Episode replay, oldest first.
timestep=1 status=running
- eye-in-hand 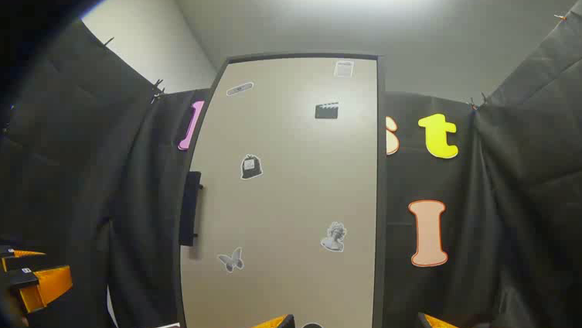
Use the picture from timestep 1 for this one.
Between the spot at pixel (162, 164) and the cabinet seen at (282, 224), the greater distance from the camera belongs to the spot at pixel (162, 164).
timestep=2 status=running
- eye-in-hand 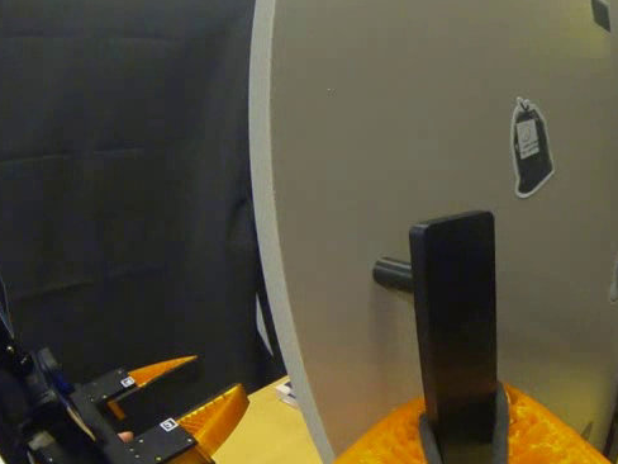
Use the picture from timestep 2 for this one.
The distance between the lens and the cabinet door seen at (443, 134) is 5.2 inches.
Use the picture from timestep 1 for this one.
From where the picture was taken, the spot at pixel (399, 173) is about 42.7 inches away.
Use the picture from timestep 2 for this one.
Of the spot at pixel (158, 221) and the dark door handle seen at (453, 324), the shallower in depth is the dark door handle seen at (453, 324).
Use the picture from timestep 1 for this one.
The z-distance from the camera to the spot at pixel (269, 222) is 16.2 inches.
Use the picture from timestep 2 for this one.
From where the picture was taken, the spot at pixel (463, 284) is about 4.1 inches away.
